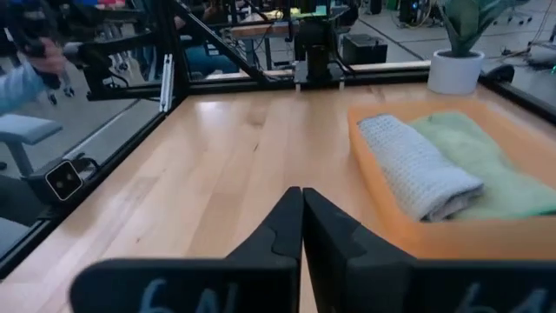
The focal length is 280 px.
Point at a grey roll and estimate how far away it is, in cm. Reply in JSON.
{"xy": [415, 167], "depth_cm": 32.3}
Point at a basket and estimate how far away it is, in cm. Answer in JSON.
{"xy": [381, 216], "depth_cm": 30.4}
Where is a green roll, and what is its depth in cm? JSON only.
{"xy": [478, 165], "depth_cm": 31.5}
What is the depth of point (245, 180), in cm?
40.0
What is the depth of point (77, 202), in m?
0.396
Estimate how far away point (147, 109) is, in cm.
69.6
